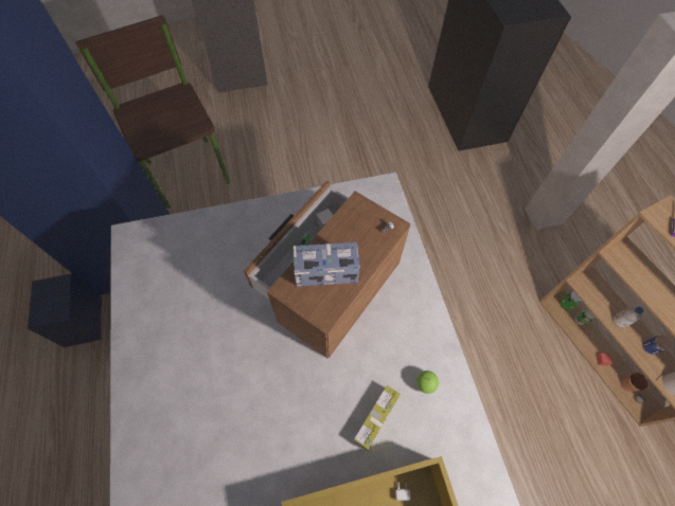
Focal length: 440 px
the box @ 326,264 depth: 4 feet
depth of point 390,266: 4 feet
3D distance between point 390,266 and the box @ 326,264: 1 foot
closer to camera (point 359,444 vs point 37,158): Point 359,444
